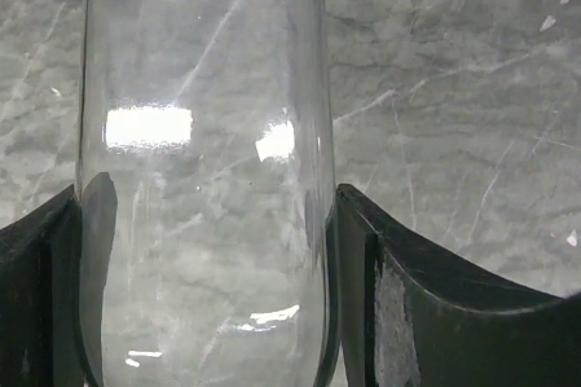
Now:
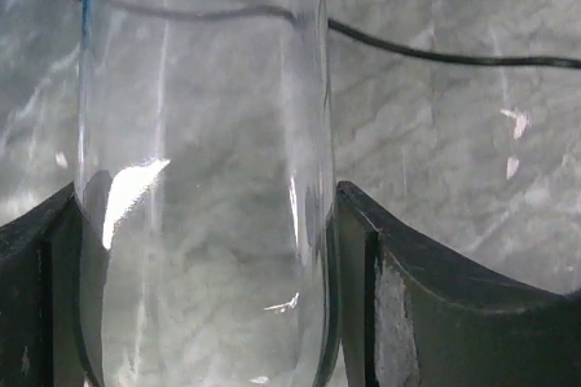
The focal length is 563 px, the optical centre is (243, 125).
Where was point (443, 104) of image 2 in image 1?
out of view
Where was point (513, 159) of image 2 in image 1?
[551, 18]
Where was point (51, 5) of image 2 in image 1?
out of view
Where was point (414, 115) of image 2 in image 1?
out of view
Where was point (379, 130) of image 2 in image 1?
out of view
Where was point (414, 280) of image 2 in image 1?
on the gripper
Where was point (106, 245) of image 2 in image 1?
moved
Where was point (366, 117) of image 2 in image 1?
out of view
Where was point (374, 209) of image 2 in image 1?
on the gripper
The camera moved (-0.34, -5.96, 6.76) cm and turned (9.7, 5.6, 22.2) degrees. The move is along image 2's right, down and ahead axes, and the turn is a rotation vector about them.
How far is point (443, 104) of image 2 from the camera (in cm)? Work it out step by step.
Same point in image 1: out of view, so can't triangulate
Depth ≈ 19.9 cm
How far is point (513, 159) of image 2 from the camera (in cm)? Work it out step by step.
Same point in image 1: (551, 18)
Lens distortion: small
With the camera's turn undone = (551, 18) rotated by (-9.7, -5.6, -22.2) degrees = (436, 25)
Disparity in y = 25 - 159 = -134 px
Pixels from centre = 25 - 125 = -100 px
Depth = (focal length · move down - pixels from centre · move ahead) / disparity = (563 · (-5.96) - (-100) · 6.76) / (-134) = (-3355.48 - (-676)) / (-134) = -2679.48 / (-134) = 20.0 cm
